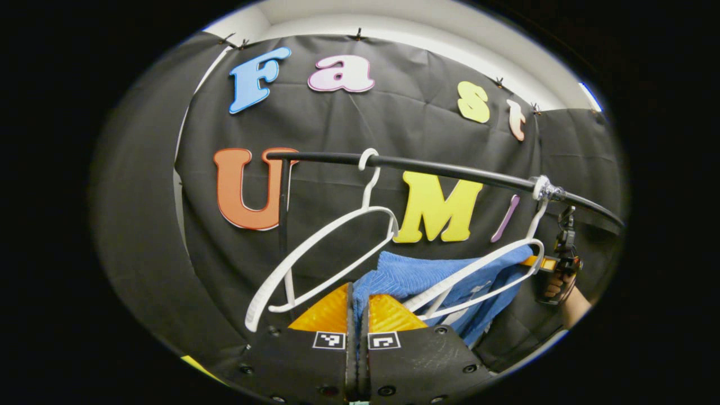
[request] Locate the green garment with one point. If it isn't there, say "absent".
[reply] absent
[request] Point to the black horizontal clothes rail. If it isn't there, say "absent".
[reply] (450, 169)
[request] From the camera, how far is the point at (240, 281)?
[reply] 55.9 centimeters.
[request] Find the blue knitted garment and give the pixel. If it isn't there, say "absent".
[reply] (416, 278)
